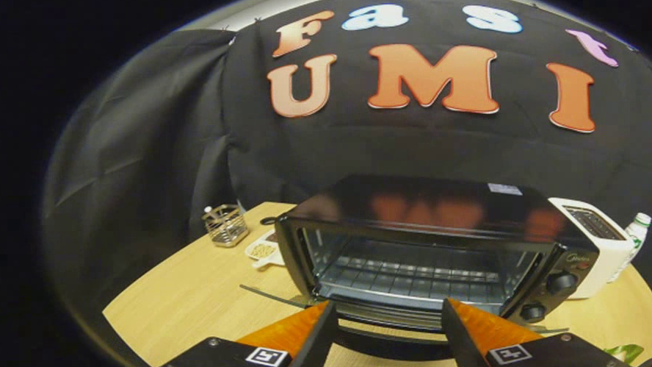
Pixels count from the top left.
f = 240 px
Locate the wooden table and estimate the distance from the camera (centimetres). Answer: (192, 301), 43.9 centimetres
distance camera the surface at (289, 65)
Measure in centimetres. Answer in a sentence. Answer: The depth is 73.6 centimetres.
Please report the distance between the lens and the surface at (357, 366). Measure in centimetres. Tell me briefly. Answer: Close to 23.8 centimetres.
